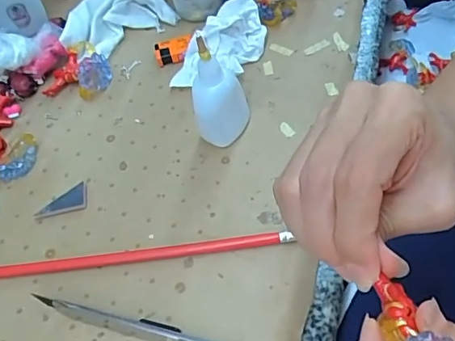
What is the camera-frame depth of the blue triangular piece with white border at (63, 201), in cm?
36.5
